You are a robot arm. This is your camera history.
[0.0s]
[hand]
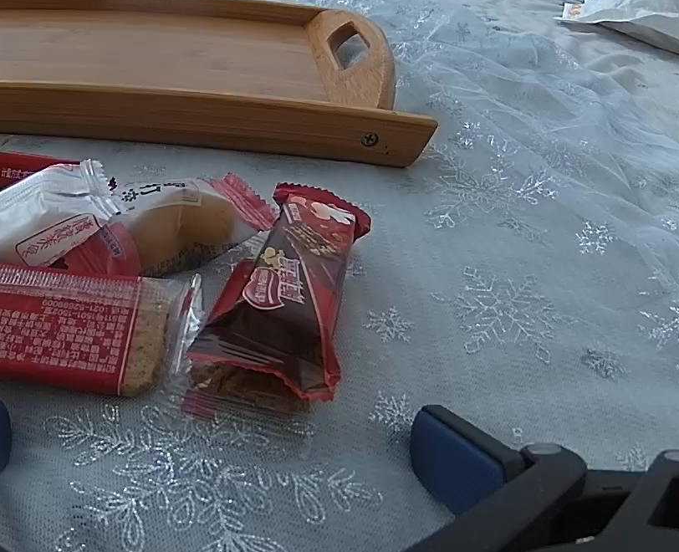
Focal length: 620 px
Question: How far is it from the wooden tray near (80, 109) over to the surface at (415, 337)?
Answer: The distance is about 18.4 cm.

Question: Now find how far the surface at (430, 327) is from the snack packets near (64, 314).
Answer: Somewhere around 10.9 cm.

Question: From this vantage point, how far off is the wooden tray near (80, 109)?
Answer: Somewhere near 26.1 cm.

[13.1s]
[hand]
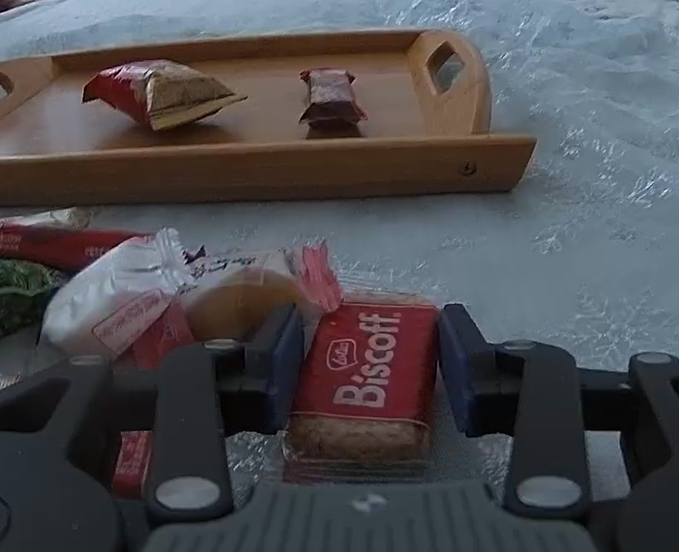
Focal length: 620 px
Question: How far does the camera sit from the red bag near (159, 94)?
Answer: 31.7 cm.

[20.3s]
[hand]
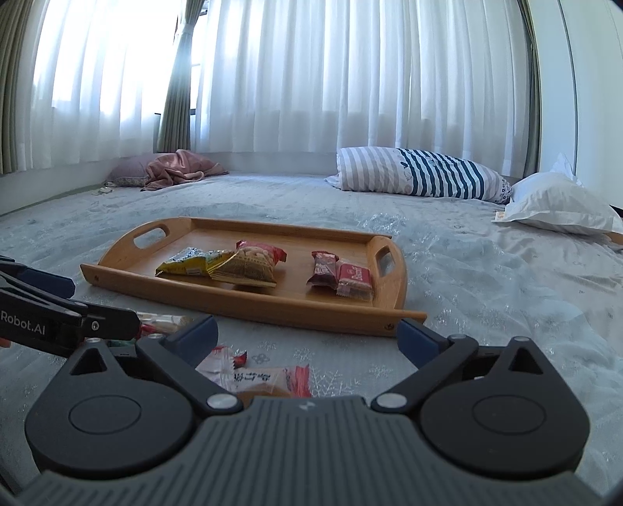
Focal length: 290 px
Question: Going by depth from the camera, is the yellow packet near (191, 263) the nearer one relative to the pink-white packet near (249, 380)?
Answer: no

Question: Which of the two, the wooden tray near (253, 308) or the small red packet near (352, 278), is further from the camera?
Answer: That's the small red packet.

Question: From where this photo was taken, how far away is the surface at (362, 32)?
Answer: It's about 140.7 cm away.

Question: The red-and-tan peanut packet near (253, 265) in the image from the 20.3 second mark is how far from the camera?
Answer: 29.0 cm.

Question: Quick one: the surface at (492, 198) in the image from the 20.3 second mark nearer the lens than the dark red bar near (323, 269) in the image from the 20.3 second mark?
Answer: no

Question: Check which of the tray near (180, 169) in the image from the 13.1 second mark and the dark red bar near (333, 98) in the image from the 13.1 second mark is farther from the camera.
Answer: That would be the dark red bar.

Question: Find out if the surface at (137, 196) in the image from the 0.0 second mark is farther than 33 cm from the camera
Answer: no

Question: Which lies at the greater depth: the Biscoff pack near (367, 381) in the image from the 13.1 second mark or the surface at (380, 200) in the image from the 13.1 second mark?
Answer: Probably the surface at (380, 200) in the image from the 13.1 second mark.

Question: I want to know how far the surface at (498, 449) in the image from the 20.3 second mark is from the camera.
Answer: 3.5 cm.

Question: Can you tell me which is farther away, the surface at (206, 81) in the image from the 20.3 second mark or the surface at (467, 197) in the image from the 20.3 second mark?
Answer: The surface at (206, 81) in the image from the 20.3 second mark is further away.

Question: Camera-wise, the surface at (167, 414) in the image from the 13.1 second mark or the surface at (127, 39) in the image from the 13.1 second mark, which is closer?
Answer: Should be the surface at (167, 414) in the image from the 13.1 second mark.

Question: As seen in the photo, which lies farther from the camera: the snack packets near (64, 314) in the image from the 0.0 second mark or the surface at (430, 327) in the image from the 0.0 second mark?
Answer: The more distant is the surface at (430, 327) in the image from the 0.0 second mark.

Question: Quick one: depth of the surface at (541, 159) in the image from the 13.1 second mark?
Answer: About 28.5 cm.

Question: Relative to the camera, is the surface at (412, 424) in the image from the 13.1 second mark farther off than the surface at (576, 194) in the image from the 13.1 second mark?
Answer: no

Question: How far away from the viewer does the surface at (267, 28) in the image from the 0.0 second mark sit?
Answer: Roughly 46.2 cm.

